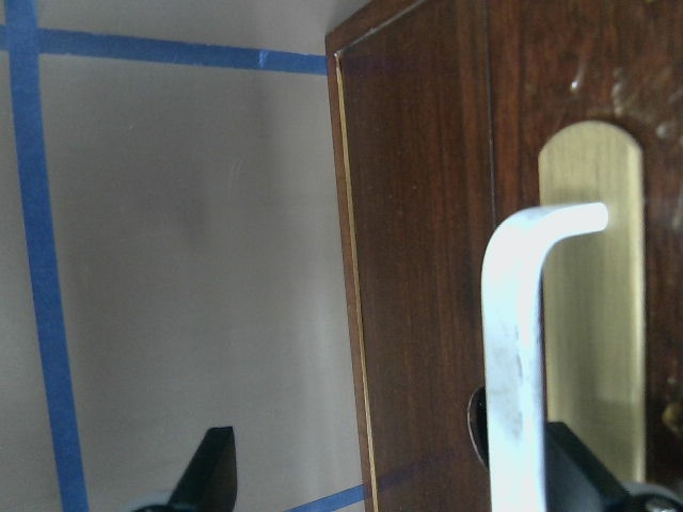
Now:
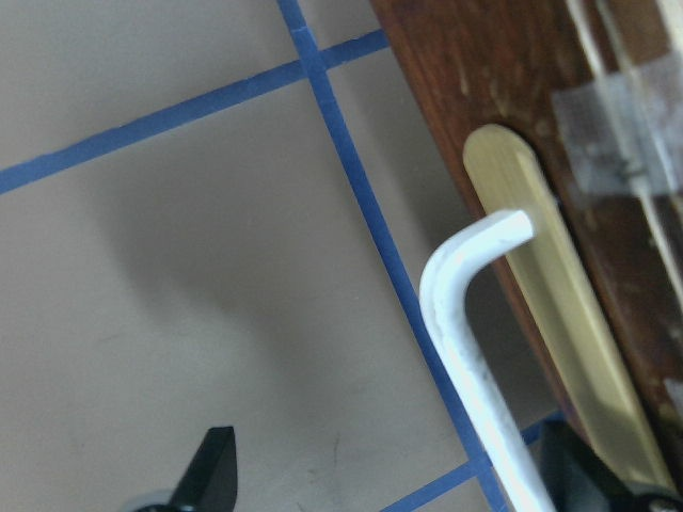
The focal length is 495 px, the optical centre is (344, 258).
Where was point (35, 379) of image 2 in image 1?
out of view
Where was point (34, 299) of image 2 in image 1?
out of view
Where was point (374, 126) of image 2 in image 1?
[83, 142]
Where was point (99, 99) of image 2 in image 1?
out of view
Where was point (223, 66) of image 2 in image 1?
out of view
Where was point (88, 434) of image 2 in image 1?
out of view
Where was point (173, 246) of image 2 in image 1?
out of view
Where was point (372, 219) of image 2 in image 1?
[40, 251]
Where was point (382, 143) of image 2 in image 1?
[88, 165]
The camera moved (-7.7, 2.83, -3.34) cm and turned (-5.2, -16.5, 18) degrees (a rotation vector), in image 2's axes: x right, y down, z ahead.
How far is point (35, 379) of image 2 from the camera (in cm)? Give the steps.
Match in image 1: out of view, so can't triangulate
Depth by eye ≈ 23.7 cm
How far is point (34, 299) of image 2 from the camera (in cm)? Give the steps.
Match in image 1: out of view, so can't triangulate
Depth by eye ≈ 23.5 cm
